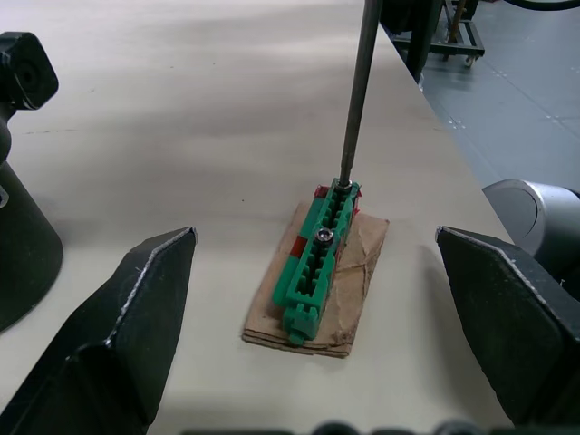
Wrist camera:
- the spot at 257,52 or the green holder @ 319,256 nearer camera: green holder @ 319,256
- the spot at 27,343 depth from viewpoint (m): 0.089
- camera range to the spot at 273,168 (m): 0.138
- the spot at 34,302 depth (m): 0.096
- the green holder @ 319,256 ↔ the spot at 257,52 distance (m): 0.160
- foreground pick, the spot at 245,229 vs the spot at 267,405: spot at 267,405
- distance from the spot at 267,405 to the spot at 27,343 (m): 0.063
